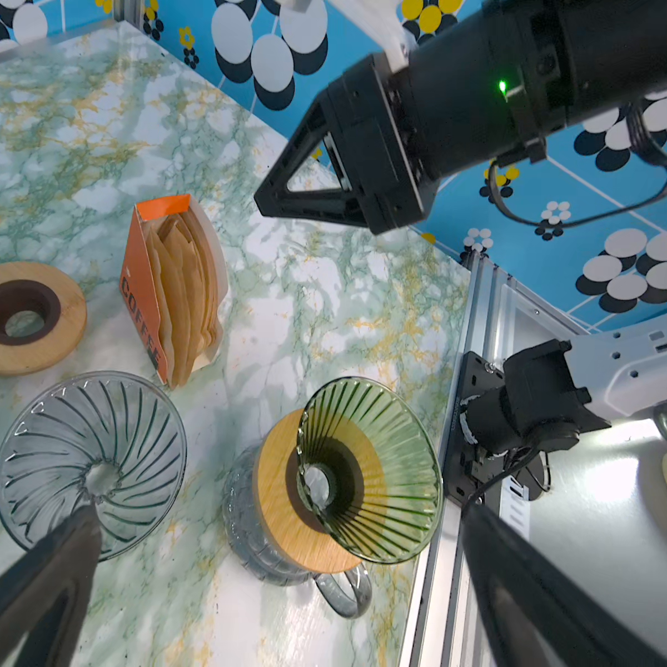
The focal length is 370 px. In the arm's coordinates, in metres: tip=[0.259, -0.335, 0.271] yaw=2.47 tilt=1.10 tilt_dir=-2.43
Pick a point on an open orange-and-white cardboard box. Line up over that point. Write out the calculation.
Open orange-and-white cardboard box: pixel (139, 289)
Where the gripper would land: (165, 566)
Offset right in the image ≈ -0.060 m
Offset up in the image ≈ 0.193 m
Image right, in the arm's axes = (cos(yaw), sin(yaw)) = (cos(2.47), sin(2.47)) = (-0.783, 0.622)
Image up, in the arm's axes = (-sin(yaw), cos(yaw)) = (-0.622, -0.783)
Move = offset right · image right + offset up · image up = -0.060 · (-0.783, 0.622) + 0.193 · (-0.622, -0.783) = (-0.073, -0.188) m
Target = tip + move = (0.259, -0.335) + (-0.073, -0.188) = (0.186, -0.523) m
Distance to move = √((-0.073)² + (-0.188)²) = 0.202 m
Lined up before moving (within 0.02 m)? 0.202 ≥ 0.02, so no
